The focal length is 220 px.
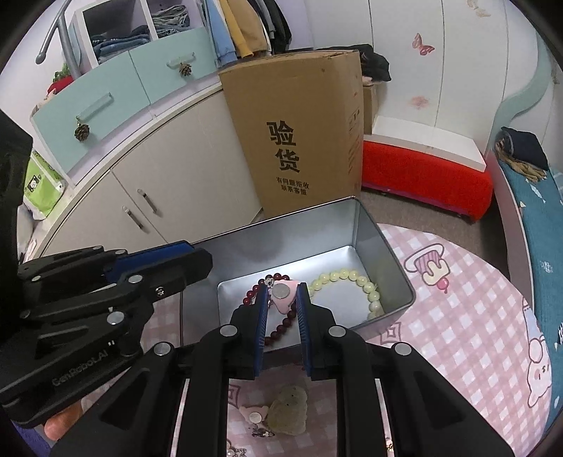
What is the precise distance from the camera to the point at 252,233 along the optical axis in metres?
0.169

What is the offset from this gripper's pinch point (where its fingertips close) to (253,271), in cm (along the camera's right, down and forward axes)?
(-3.0, -0.2, 8.2)

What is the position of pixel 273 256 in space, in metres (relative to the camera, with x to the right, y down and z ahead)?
(-0.008, 0.019, 0.199)

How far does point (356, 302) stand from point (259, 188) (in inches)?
37.02

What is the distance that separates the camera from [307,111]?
1.996 feet

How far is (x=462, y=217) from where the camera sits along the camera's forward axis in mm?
971

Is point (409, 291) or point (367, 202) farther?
point (367, 202)

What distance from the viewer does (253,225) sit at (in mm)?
162

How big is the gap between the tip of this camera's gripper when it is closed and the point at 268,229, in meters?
0.059

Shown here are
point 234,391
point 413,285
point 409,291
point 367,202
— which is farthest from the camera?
point 367,202

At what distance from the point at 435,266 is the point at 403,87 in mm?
1235

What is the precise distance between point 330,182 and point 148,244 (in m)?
0.704

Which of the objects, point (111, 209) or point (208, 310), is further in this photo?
point (111, 209)

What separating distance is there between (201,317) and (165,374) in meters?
0.102

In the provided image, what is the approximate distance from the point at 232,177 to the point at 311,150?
0.378 metres

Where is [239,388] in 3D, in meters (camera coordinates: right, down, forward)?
(-0.036, 0.128, 0.147)

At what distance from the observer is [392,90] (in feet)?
3.040

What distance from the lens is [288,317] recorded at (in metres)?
0.177

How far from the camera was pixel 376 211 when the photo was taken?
1.142 m

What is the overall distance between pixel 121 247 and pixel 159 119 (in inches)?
16.68

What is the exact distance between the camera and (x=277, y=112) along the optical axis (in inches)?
25.74

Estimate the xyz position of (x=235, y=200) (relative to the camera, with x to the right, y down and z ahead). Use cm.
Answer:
(-22.0, -16.4, 98.6)

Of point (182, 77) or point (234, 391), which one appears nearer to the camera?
point (234, 391)

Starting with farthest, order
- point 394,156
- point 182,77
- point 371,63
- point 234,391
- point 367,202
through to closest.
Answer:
point 367,202, point 394,156, point 371,63, point 182,77, point 234,391

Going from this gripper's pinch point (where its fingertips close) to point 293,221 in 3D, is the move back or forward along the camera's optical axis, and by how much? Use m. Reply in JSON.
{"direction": "forward", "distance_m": 0.039}

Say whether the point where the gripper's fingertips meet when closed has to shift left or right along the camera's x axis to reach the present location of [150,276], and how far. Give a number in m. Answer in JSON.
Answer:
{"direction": "left", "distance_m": 0.065}

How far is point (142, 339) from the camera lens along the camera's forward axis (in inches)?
7.31
